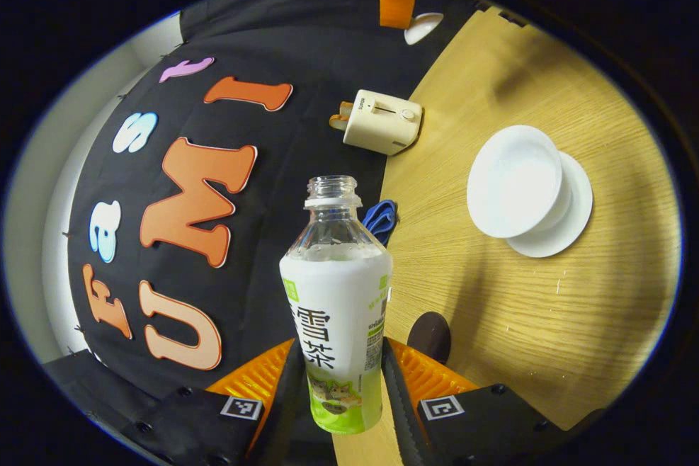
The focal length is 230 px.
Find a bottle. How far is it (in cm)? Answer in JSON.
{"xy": [336, 261], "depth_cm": 8.9}
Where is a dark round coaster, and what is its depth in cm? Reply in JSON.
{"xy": [430, 332], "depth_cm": 22.2}
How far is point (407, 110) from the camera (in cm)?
38.2
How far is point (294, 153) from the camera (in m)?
0.555
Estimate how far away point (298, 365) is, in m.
0.109
